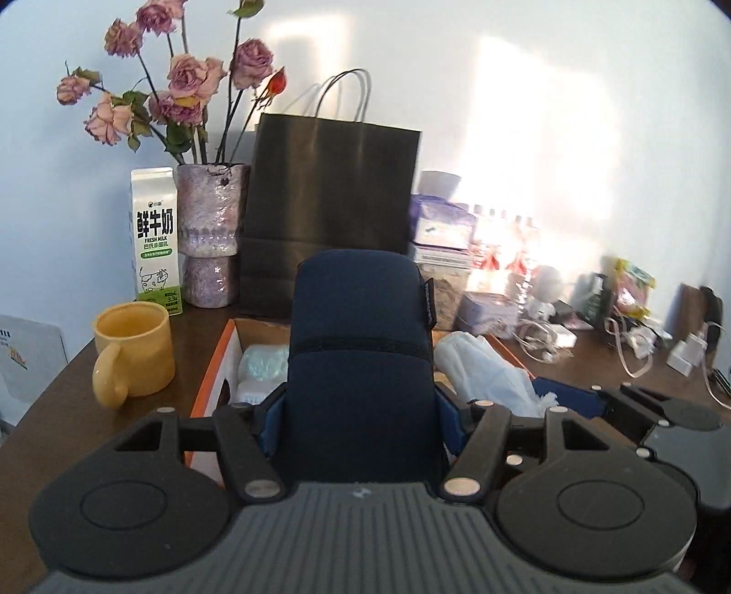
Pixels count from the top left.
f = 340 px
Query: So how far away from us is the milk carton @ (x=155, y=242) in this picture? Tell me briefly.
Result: I'd estimate 43 cm.
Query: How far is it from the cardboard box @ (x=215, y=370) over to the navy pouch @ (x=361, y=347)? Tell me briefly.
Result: Around 20 cm, point to point.
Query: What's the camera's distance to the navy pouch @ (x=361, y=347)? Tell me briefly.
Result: That's 13 cm.
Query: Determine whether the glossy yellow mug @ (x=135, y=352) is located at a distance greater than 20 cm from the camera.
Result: Yes
